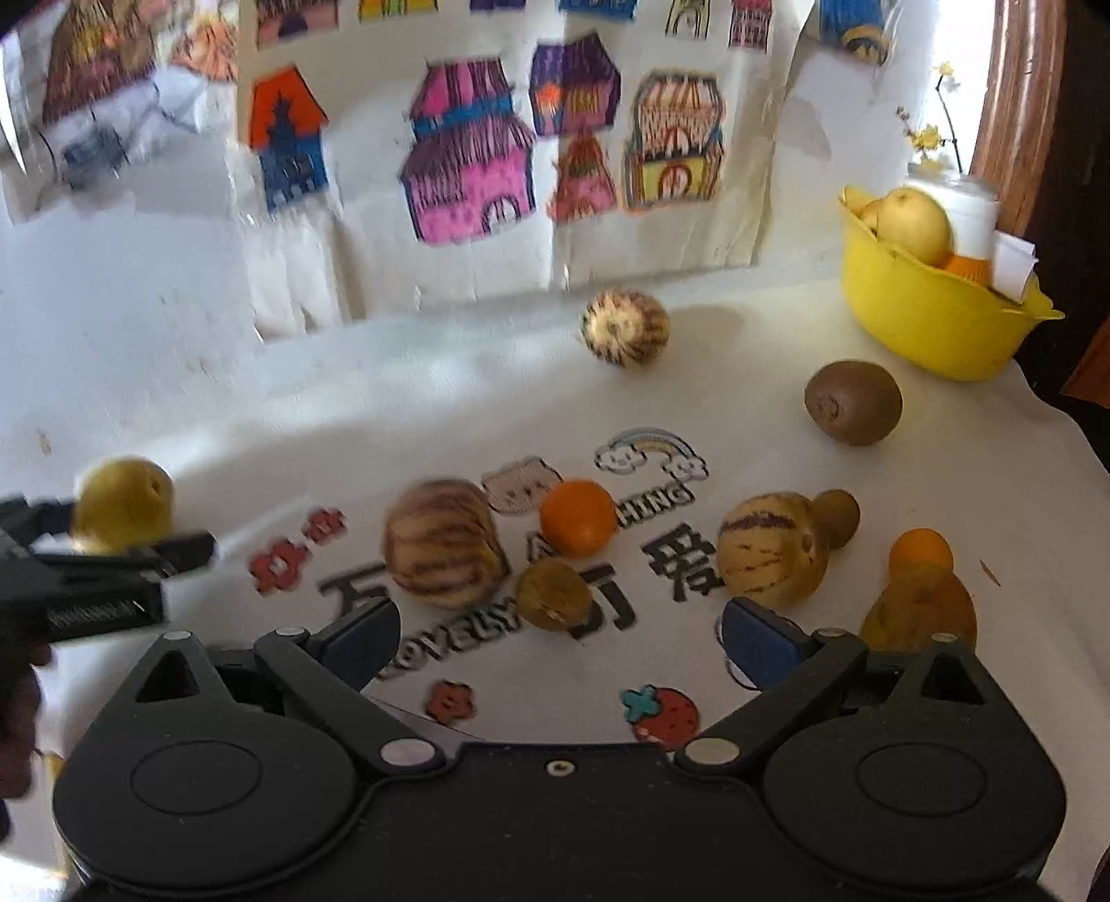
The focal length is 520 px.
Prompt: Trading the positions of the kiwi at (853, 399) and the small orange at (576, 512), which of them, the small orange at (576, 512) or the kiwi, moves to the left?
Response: the kiwi

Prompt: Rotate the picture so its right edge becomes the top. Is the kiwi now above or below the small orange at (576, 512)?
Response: above

